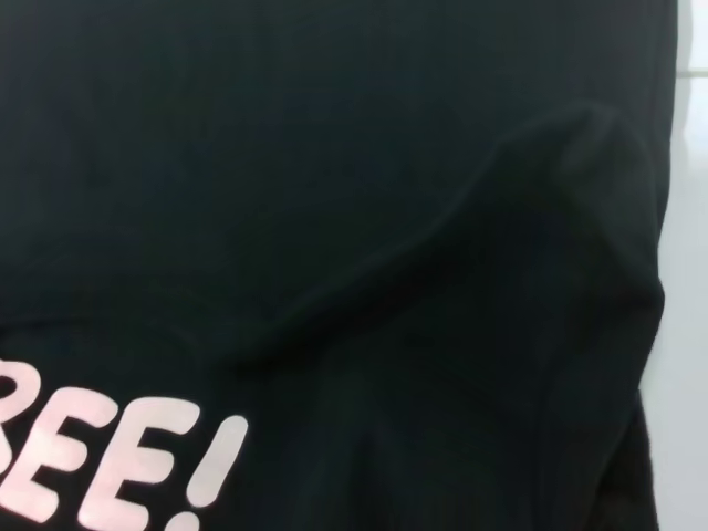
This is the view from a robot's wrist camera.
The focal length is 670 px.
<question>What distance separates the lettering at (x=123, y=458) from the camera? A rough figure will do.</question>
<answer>27 cm</answer>
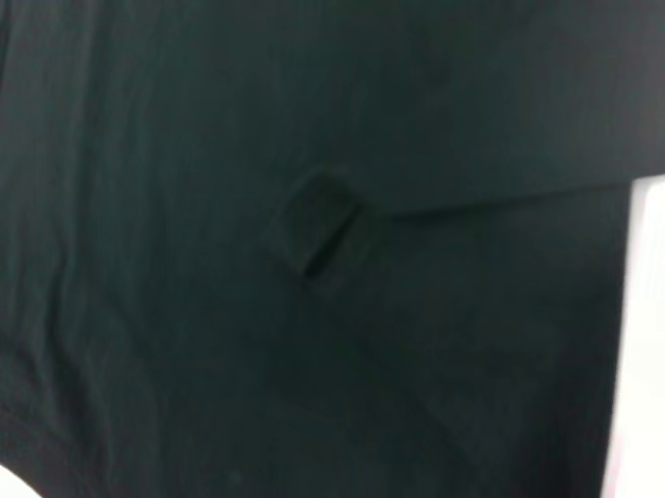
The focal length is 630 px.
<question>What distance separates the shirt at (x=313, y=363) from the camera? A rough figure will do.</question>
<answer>25 cm</answer>
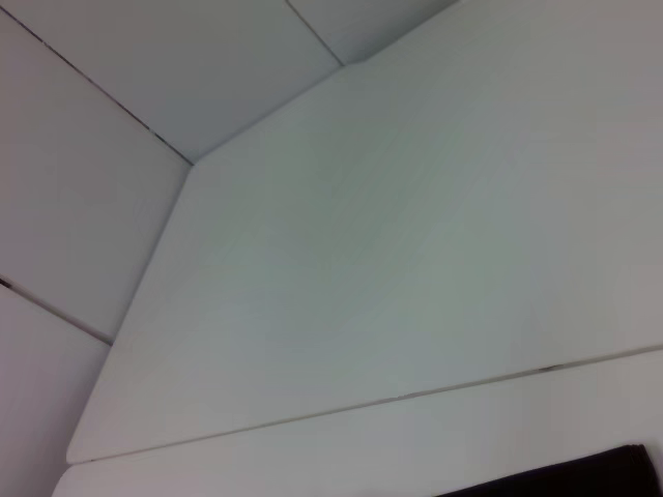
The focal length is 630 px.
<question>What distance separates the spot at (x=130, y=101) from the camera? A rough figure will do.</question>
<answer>113 cm</answer>
